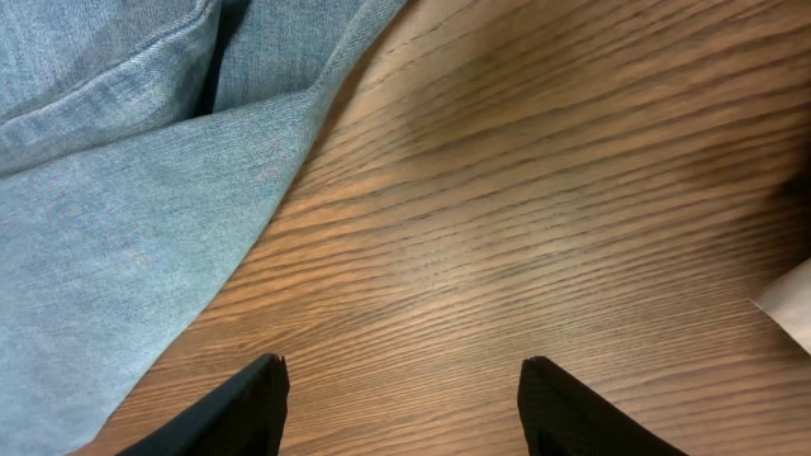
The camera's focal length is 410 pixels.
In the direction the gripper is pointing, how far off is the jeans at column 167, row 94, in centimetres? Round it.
Approximately 10 cm.

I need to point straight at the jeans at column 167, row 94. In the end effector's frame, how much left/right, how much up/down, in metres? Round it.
0.10 m to the left; 0.05 m up.

